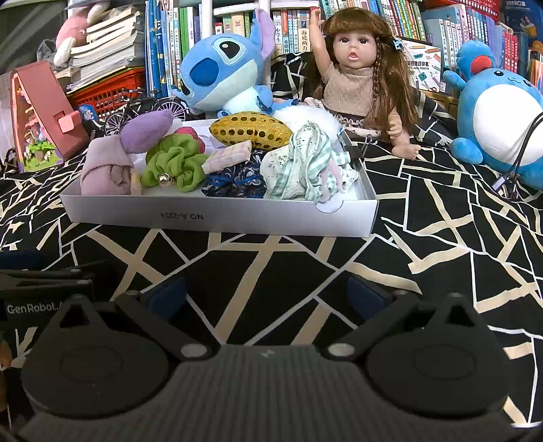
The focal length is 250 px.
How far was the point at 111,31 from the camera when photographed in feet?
1.158

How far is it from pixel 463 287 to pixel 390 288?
2.44 inches

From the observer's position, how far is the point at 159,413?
34 mm

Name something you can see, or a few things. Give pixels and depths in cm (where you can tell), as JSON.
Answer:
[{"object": "round blue-and-white plush", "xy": [499, 112]}, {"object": "rolled lilac cloth", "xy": [106, 169], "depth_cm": 21.6}, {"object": "long-haired doll", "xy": [356, 81], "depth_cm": 32.7}, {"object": "blue plush toy", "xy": [223, 74], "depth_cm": 32.2}, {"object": "dark blue scrunchie", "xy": [234, 182], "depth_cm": 21.2}, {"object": "crinkled green scrunchie", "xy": [175, 163], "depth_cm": 23.8}]

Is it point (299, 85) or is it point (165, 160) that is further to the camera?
point (299, 85)

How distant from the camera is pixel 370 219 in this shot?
0.177 meters

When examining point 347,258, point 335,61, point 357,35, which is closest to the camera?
point 347,258

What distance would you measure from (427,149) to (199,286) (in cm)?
38.9

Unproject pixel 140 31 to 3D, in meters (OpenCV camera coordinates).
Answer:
(-0.258, -0.373, 0.359)

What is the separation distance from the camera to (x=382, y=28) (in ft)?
0.859

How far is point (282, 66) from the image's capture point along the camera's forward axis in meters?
0.408

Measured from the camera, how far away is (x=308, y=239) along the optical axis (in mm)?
189

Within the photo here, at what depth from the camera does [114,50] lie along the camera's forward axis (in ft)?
1.180

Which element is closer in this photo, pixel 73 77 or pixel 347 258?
pixel 347 258

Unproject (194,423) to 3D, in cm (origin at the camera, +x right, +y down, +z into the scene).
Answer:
(-1.3, 3.8, 3.3)

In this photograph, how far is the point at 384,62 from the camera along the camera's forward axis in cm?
29.3

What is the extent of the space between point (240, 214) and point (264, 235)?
0.026 metres

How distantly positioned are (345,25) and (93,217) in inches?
15.61
